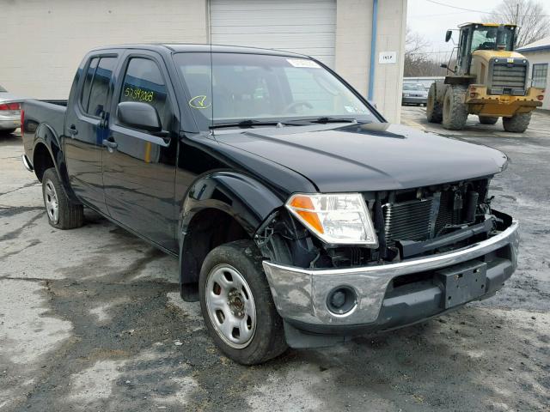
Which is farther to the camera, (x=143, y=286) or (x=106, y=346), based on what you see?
(x=143, y=286)

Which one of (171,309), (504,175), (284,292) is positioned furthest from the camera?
(504,175)

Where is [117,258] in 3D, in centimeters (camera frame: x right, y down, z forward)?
(-146, 49, 498)

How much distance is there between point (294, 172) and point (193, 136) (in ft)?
3.12

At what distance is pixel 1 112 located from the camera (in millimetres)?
12320

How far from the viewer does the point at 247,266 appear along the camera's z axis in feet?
9.29

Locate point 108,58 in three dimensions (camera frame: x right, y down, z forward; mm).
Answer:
(-1420, -1259, 4590)

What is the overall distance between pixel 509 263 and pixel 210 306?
5.89ft

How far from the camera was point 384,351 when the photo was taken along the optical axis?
3.31 metres

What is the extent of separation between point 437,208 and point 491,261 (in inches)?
19.9

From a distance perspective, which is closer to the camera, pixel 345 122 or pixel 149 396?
pixel 149 396

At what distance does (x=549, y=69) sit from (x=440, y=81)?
11.2 meters

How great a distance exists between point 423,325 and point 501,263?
0.76 metres

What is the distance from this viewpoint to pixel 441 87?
18.1 metres

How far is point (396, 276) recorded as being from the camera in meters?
2.60

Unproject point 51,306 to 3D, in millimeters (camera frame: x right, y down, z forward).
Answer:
(-1644, 741, 3945)

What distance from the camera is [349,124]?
3.86m

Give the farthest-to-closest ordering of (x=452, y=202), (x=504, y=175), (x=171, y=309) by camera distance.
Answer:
(x=504, y=175)
(x=171, y=309)
(x=452, y=202)

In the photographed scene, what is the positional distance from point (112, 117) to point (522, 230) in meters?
4.39

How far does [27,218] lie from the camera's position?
20.8ft

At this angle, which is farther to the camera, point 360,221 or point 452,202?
point 452,202

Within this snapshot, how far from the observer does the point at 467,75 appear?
667 inches

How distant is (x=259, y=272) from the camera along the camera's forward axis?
9.20 feet
